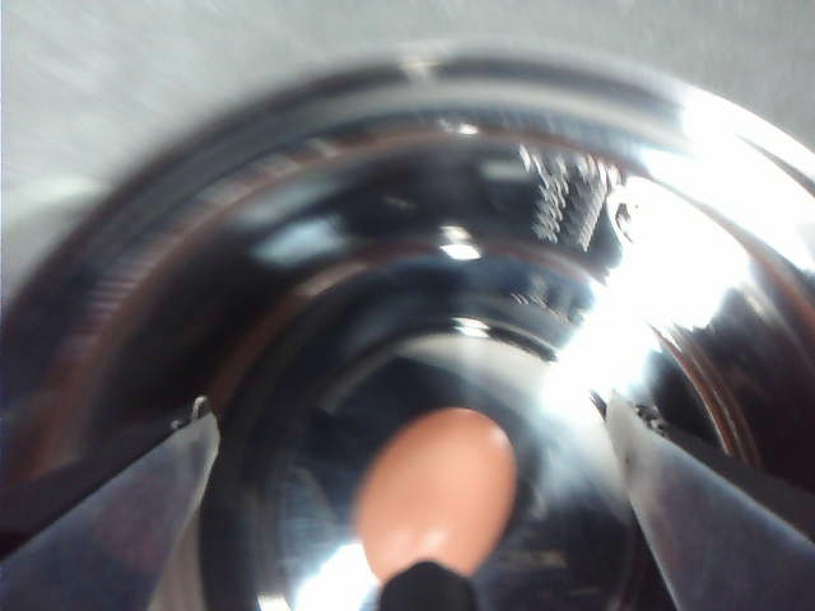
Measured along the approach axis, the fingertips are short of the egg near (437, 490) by 0.6 inches.
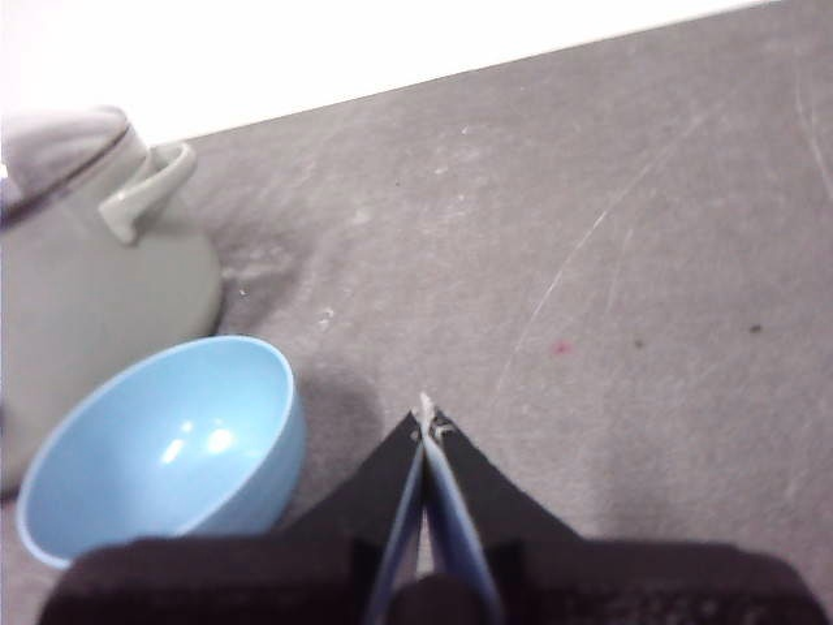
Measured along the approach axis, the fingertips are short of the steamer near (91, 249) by 6.9 inches.
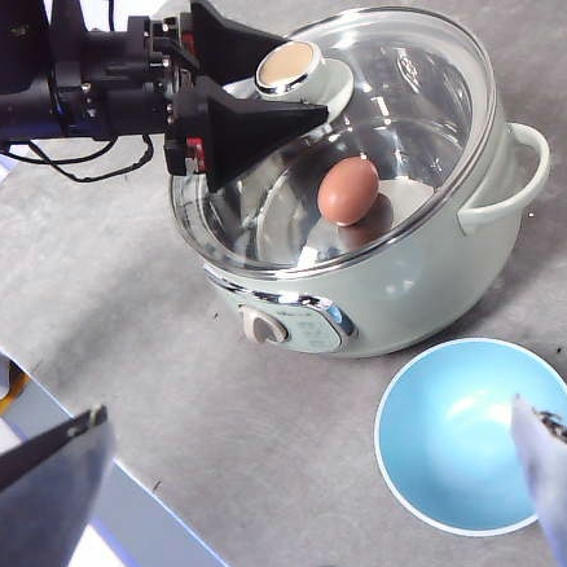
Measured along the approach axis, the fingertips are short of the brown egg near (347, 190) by 12.9 inches.
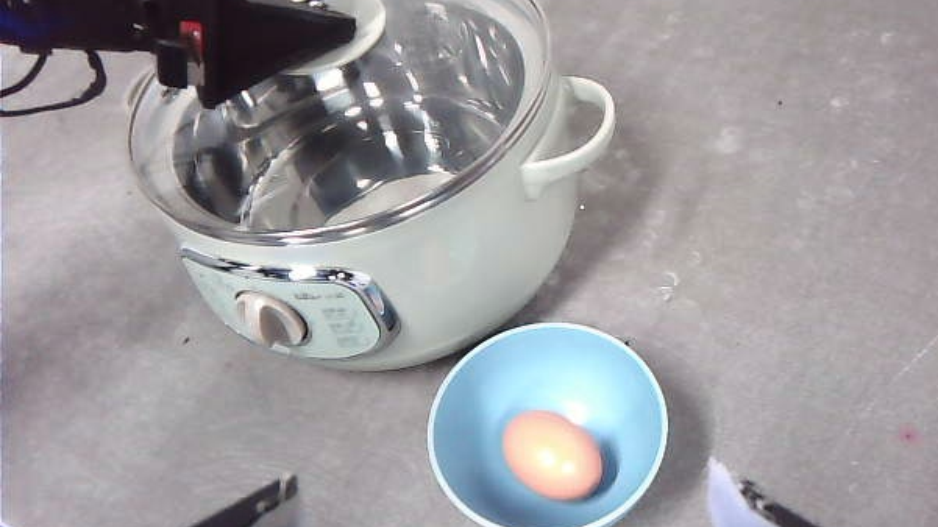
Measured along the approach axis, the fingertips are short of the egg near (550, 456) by 8.0 inches.
